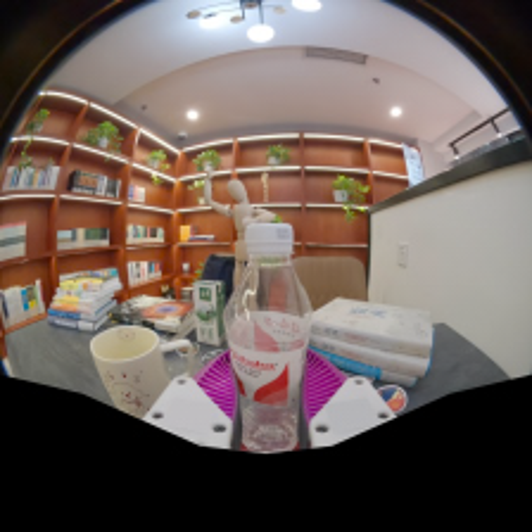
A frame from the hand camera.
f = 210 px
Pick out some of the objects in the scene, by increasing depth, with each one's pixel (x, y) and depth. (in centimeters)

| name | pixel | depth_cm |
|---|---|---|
| white mug | [122, 338] | 20.1 |
| book | [414, 366] | 21.3 |
| book | [352, 366] | 28.7 |
| book | [383, 326] | 29.4 |
| wooden mannequin figure | [241, 212] | 35.6 |
| green and white carton | [210, 295] | 39.1 |
| beige chair | [324, 279] | 96.4 |
| green potted plant | [157, 160] | 194.0 |
| green potted plant | [350, 193] | 198.3 |
| green potted plant | [276, 155] | 211.4 |
| green potted plant | [210, 160] | 219.3 |
| green potted plant | [198, 186] | 233.5 |
| wooden bookshelf | [162, 233] | 236.5 |

